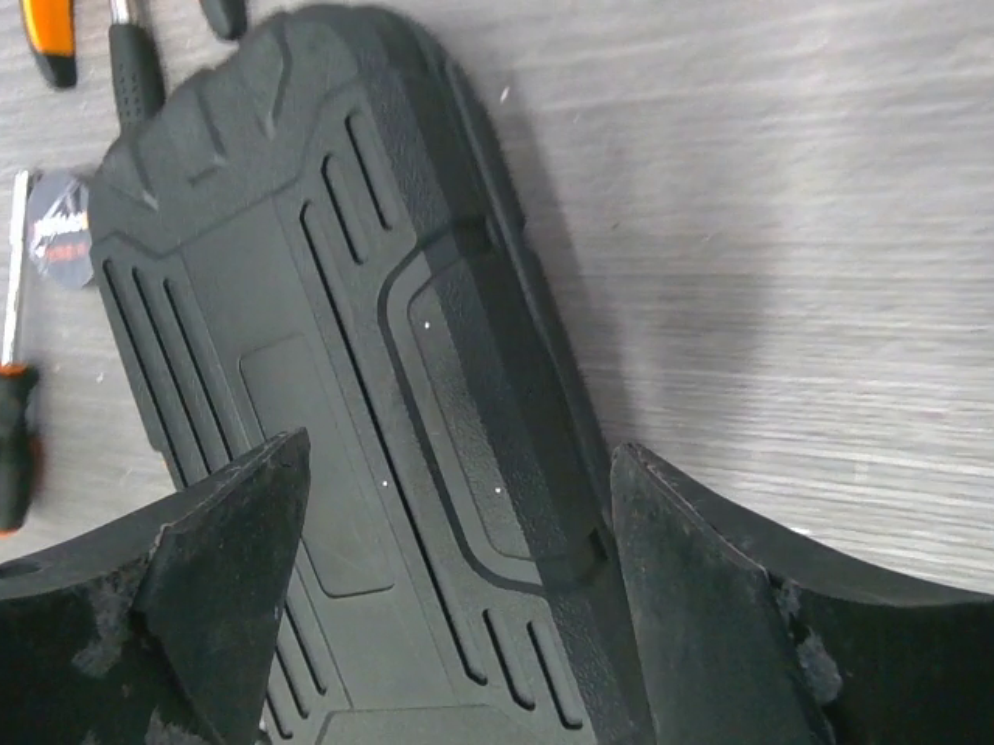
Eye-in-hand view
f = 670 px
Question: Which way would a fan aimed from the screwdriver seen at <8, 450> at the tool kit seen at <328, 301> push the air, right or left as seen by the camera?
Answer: right

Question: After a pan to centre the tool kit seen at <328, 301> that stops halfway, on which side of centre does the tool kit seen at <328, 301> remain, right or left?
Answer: left

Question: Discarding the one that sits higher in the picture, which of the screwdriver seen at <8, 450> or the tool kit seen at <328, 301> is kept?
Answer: the screwdriver

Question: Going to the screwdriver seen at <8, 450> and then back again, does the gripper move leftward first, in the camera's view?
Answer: yes

